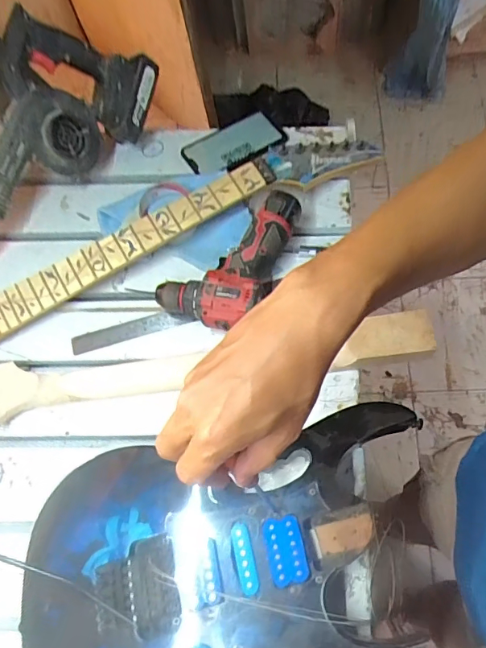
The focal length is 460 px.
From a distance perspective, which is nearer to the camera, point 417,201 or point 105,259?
point 417,201

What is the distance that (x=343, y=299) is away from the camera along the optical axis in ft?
0.893

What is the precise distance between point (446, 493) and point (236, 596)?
33.0 centimetres

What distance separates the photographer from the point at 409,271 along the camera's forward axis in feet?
0.979

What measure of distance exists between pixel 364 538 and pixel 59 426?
0.399 m

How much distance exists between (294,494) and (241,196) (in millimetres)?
407

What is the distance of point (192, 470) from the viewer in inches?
10.74

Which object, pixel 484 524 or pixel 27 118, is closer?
pixel 484 524

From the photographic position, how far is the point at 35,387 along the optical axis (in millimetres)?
593

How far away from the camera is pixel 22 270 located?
2.543 feet

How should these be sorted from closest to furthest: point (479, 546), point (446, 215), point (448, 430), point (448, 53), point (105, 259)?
point (446, 215), point (479, 546), point (105, 259), point (448, 430), point (448, 53)

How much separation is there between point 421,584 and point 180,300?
1.021m

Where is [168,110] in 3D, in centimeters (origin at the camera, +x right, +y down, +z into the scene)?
(-25.5, -74.5, 190.2)

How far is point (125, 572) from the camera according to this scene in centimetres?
44.9

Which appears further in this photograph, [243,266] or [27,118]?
[27,118]

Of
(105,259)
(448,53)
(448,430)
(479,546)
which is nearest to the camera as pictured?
(479,546)

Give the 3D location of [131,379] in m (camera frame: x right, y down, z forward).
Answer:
(-0.140, 0.080, 0.602)

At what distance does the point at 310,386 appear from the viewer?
26.9cm

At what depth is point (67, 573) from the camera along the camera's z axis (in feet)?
1.484

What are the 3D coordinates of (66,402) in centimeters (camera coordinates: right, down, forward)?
(-21.8, 10.7, 59.3)

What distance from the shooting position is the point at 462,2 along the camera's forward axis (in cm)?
150.0

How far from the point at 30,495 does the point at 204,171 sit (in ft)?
1.651

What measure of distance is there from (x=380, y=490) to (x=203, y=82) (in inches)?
55.68
